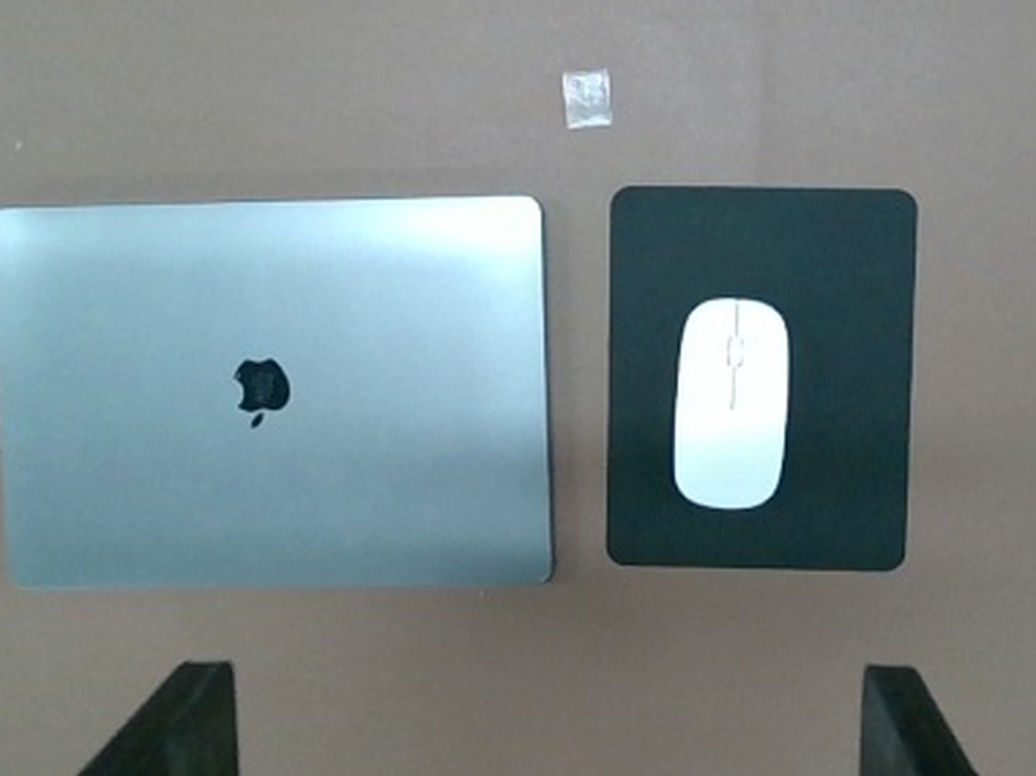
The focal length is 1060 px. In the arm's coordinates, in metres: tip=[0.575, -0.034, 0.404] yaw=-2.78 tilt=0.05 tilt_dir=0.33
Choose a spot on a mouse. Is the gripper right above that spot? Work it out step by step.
Mouse: at (731, 405)
Going straight down, the gripper lands at: (637, 339)
Offset right in the picture ≈ 0.050 m
Offset up in the picture ≈ -0.037 m
Picture right, in the arm's axes = (cos(yaw), sin(yaw)) = (cos(-2.78), sin(-2.78)) = (-0.935, -0.354)
Picture up, in the arm's axes = (-sin(yaw), cos(yaw)) = (0.354, -0.935)
Move = offset right × picture right + offset up × picture up = 0.050 × (-0.935, -0.354) + (-0.037) × (0.354, -0.935) = (-0.060, 0.017) m
Goal = tip + move = (0.575, -0.034) + (-0.060, 0.017) = (0.515, -0.017) m
Length of the move = √((-0.060)² + 0.017²) = 0.062 m
Lined up (within 0.02 m)? 0.062 ≥ 0.02, so no
